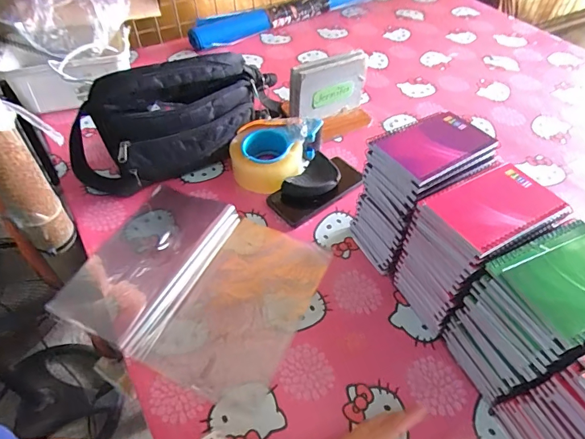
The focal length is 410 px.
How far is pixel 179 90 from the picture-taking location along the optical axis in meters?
0.606

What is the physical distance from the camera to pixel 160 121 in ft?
1.980

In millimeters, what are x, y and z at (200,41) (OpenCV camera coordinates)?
(-228, -438, 1000)

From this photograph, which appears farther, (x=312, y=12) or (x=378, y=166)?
(x=312, y=12)

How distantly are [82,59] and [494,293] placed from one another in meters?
0.778

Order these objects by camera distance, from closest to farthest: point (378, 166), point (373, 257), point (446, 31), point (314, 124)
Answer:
point (378, 166) < point (373, 257) < point (314, 124) < point (446, 31)

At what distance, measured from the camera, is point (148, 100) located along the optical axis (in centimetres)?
59.7

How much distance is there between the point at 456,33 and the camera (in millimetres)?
1075

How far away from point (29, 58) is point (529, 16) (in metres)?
1.955

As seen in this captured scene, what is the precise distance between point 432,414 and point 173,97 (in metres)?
0.547

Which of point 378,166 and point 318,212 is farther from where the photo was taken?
point 318,212

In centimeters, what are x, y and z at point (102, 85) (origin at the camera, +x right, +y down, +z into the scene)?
(-27.2, -19.3, 58.2)

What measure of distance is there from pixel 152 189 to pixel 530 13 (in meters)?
1.897

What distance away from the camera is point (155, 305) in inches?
21.16

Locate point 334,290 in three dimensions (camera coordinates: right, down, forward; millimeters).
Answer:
(59, 98, 563)

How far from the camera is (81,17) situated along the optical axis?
0.738 m

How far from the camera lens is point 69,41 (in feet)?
2.301

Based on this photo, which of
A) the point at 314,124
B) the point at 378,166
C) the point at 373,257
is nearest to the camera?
the point at 378,166

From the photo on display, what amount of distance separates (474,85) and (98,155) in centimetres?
80.2

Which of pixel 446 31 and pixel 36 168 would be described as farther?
pixel 446 31

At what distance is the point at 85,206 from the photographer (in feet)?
2.164

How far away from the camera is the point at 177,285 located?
0.563 m

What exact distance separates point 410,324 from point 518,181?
0.219m
